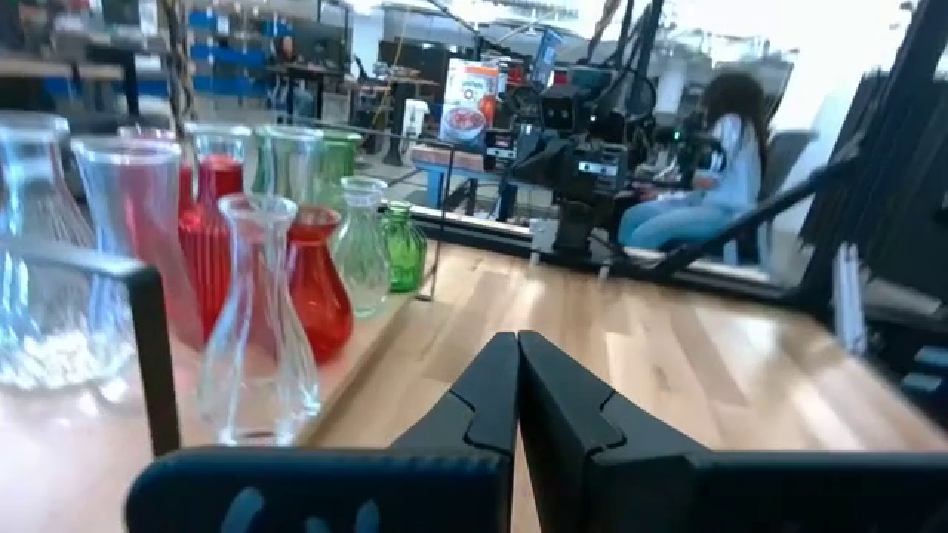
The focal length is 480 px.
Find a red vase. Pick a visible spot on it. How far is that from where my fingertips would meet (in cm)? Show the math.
Where the fingertips would meet: pixel (521, 355), depth ≈ 11.0 cm
Red vase: pixel (317, 290), depth ≈ 31.7 cm
Ahead = object depth − fingertip depth = 31.7 − 11.0 = 20.7 cm
Right of the fingertips ≈ -11.6 cm
Down from the fingertips ≈ -0.6 cm
Straight-line distance = √(ahead² + right² + down²) = √(20.7² + (-11.6)² + (-0.6)²) = 23.7 cm
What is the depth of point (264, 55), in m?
4.463
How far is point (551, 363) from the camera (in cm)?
8.7
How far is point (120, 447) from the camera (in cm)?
24.0
